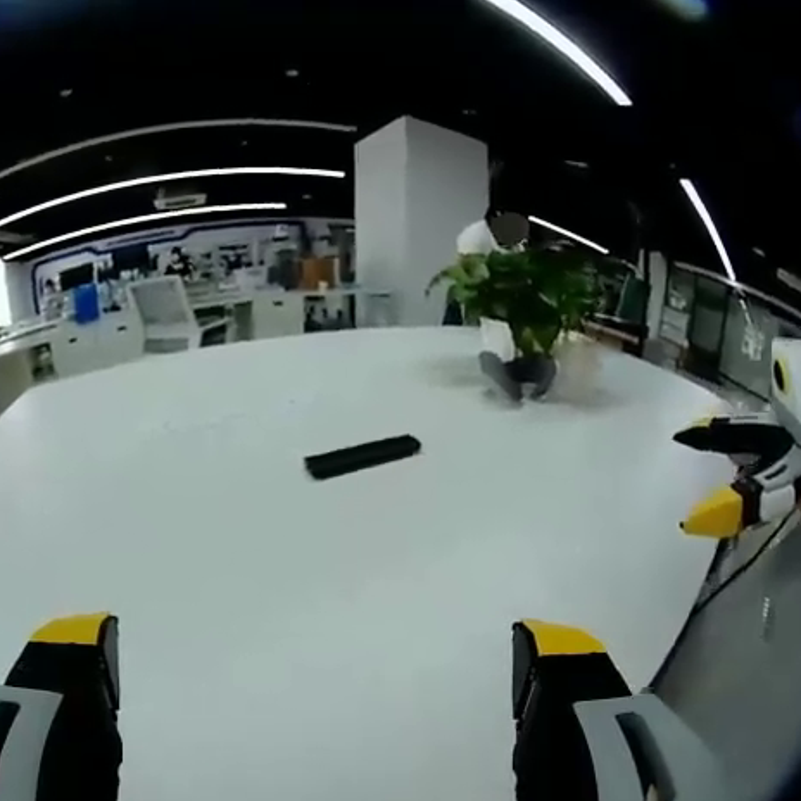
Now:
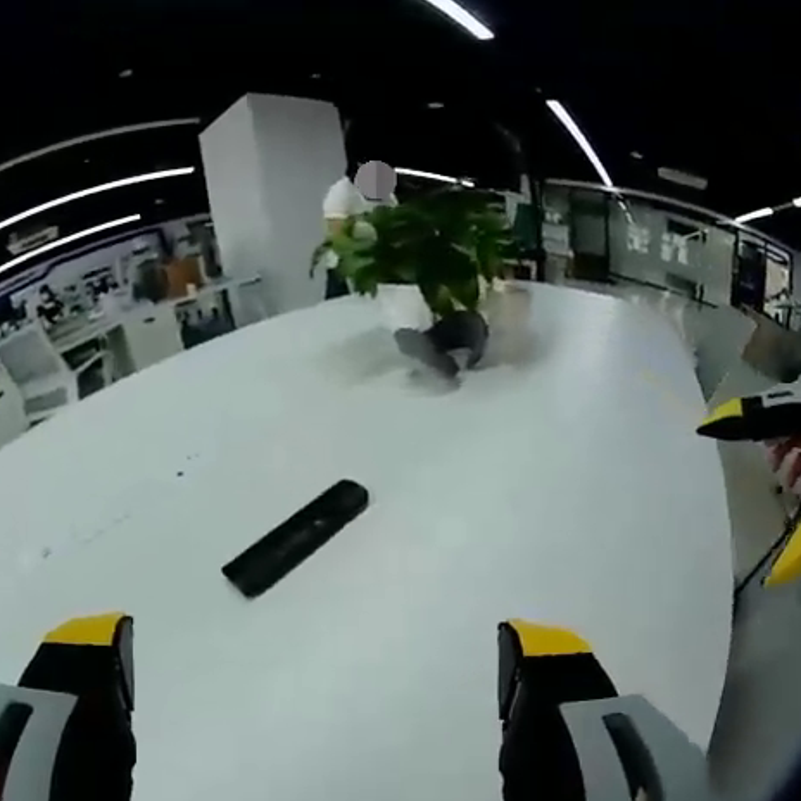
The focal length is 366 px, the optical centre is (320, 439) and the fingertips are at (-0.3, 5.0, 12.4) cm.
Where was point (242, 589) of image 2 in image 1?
[313, 473]
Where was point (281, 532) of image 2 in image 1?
[351, 451]
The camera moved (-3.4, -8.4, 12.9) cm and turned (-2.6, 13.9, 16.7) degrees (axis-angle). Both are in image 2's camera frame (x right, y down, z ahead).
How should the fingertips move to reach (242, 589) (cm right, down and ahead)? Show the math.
Same point in image 1: (313, 473)
Lens distortion: too large to triangulate
Depth ≈ 26.8 cm
Right of the camera ≈ -6.2 cm
Down from the camera ≈ 11.9 cm
Offset = (right, down, depth) − fingertips = (-6.2, 11.9, 26.8) − (-0.3, 5.0, 12.4) = (-5.9, 6.9, 14.4) cm
Would closing now pinch that exact spot? no
